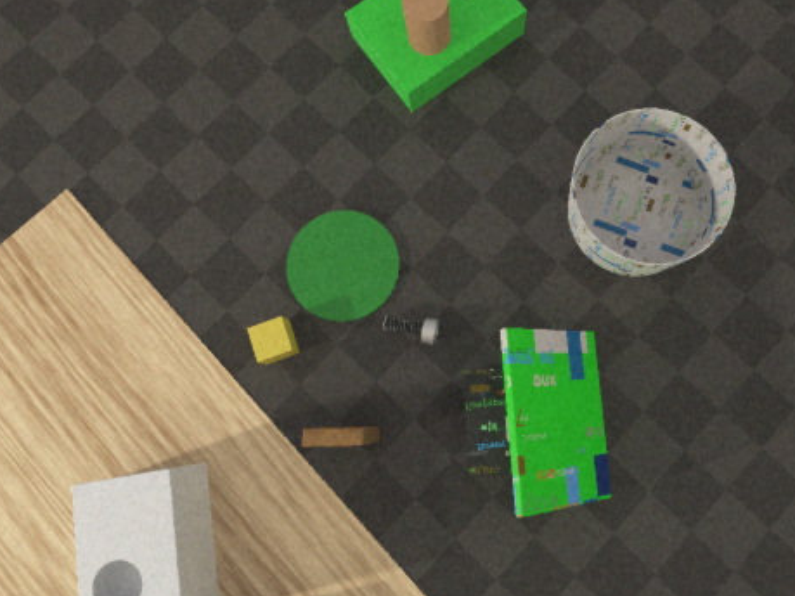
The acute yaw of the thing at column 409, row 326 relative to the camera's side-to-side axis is 12°.
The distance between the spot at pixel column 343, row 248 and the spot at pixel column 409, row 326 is 3.1 inches.
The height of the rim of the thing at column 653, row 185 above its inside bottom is 2.8 inches.
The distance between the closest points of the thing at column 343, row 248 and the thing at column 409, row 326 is 0.4 inches.
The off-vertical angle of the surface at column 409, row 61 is 89°.
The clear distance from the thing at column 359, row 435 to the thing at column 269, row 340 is 2.3 inches.
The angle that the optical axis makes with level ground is 80°.
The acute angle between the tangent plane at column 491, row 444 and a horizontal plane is 0°.
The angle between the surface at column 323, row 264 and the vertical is 90°.
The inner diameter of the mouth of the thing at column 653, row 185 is 4.3 inches.
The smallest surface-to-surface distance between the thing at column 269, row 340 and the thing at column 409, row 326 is 2.6 inches.
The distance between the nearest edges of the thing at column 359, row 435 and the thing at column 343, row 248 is 3.0 inches.
